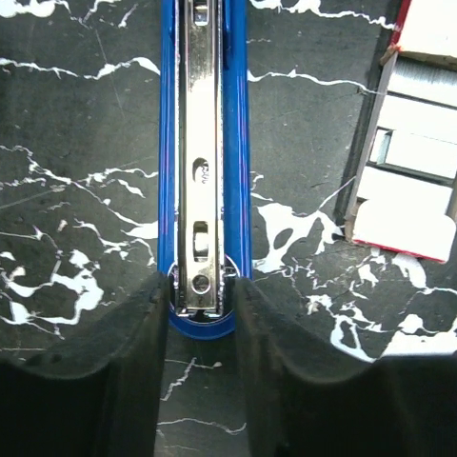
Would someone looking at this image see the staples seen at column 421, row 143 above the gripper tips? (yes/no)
Yes
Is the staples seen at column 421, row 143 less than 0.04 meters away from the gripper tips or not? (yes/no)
No
